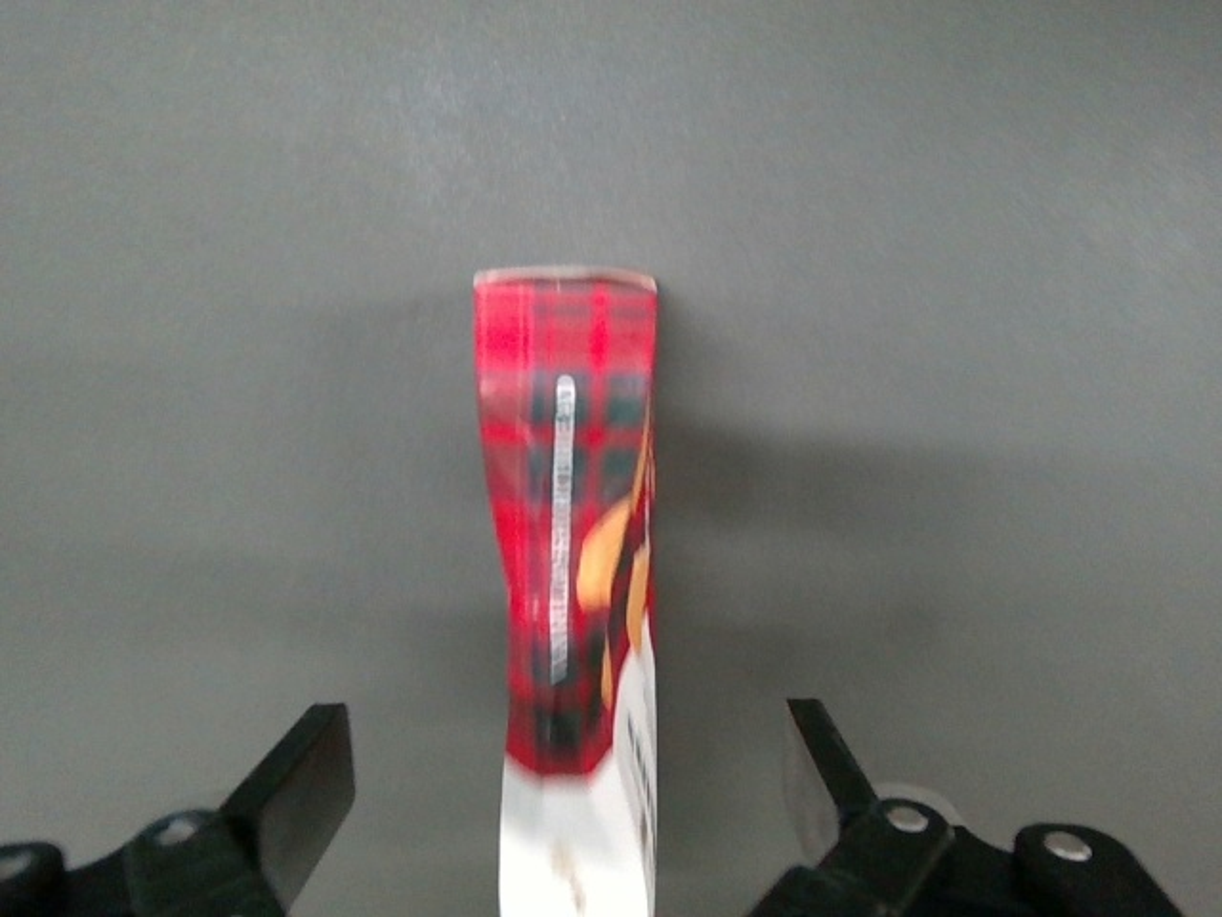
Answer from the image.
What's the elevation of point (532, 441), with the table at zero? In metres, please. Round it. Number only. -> 0.10
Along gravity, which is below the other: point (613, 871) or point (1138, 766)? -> point (1138, 766)
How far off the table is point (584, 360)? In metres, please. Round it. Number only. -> 0.10
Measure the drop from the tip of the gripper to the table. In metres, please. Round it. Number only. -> 0.12
